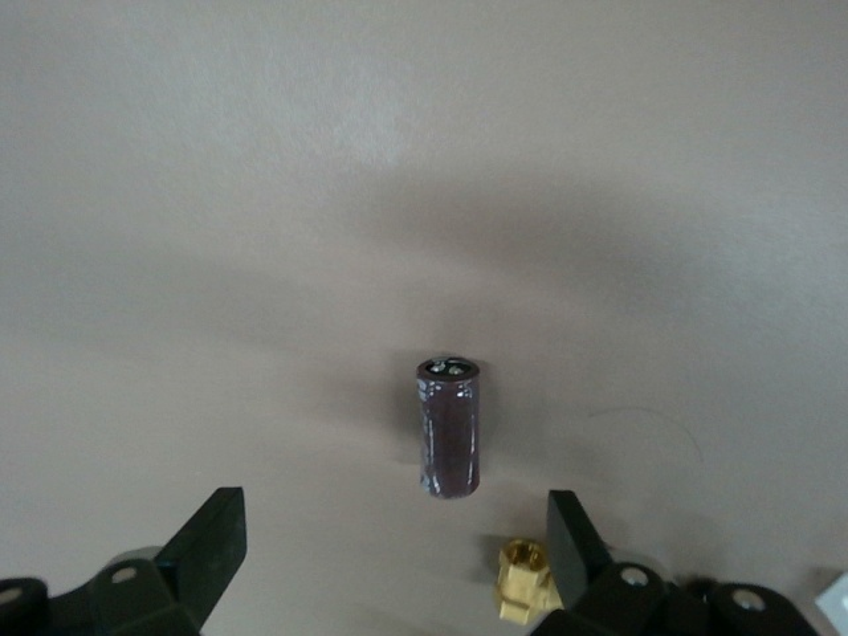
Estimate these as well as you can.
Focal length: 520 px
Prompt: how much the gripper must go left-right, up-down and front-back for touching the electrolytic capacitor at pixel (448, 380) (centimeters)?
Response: Right: 1.9 cm, up: 3.1 cm, forward: 6.8 cm

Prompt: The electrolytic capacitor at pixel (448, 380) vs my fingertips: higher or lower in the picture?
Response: Higher

